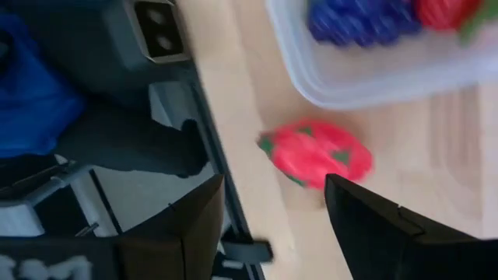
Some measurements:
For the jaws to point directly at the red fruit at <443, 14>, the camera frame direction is up.
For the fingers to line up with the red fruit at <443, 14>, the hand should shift eight centimetres to the right.
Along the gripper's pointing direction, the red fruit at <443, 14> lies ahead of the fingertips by three centimetres.
